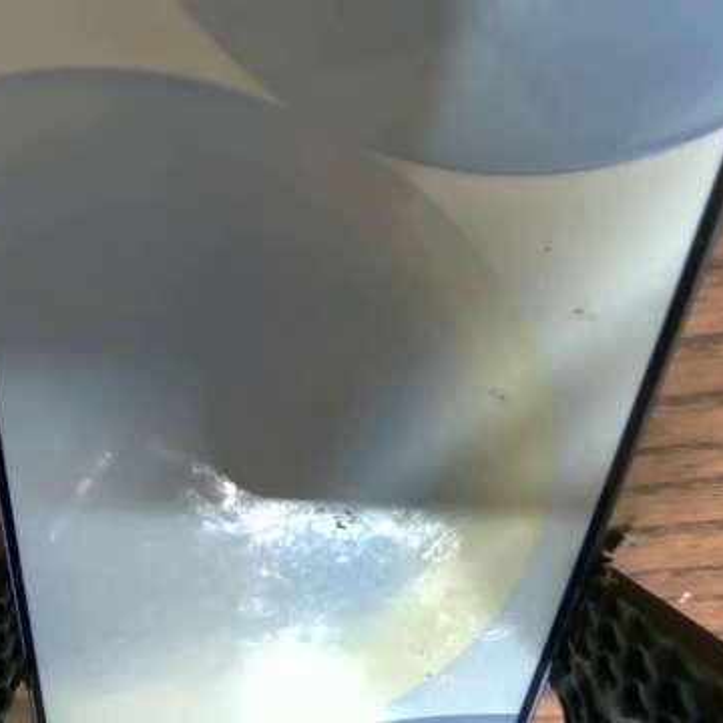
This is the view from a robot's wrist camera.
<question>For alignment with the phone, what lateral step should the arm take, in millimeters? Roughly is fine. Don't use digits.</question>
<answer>right by eight millimetres</answer>
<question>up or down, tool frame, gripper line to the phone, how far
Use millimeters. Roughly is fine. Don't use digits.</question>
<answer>up by fifty-seven millimetres</answer>
